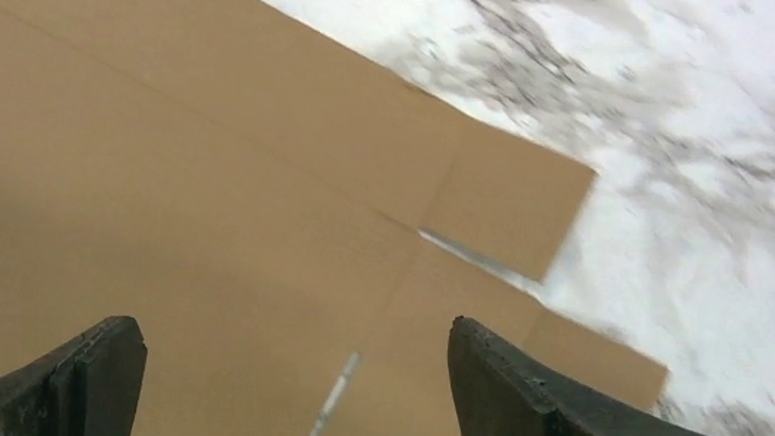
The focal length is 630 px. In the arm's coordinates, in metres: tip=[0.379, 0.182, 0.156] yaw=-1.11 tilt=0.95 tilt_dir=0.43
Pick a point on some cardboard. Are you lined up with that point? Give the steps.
Cardboard: at (100, 162)
Spot straight below the gripper: (292, 316)
Gap right in the picture: about -0.088 m
Gap up in the picture: about 0.070 m
Picture right, in the arm's axes = (cos(yaw), sin(yaw)) = (cos(-1.11), sin(-1.11)) = (0.445, -0.896)
Picture up, in the arm's axes = (-sin(yaw), cos(yaw)) = (0.896, 0.445)
Move = gap right * picture right + gap up * picture up = -0.088 * (0.445, -0.896) + 0.070 * (0.896, 0.445) = (0.024, 0.110) m
New position = tip + move = (0.379, 0.182) + (0.024, 0.110) = (0.403, 0.292) m
Length of the move = sqrt(0.024^2 + 0.110^2) = 0.113 m
Lined up (within 0.02 m)? 0.113 >= 0.02, so no
